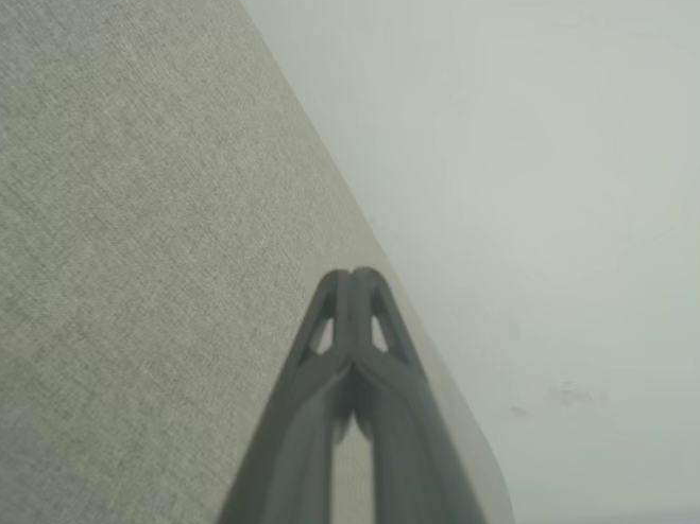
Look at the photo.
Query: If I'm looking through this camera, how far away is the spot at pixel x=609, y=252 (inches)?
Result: 27.8 in.
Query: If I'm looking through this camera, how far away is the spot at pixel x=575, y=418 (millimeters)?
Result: 926 mm.
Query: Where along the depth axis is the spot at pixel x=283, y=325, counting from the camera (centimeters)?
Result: 28.8 cm.
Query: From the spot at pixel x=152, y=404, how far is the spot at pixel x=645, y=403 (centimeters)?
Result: 92.5 cm.
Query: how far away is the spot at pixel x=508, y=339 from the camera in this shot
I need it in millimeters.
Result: 826 mm.
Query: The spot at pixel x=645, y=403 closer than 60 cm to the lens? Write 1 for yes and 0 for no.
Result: 0
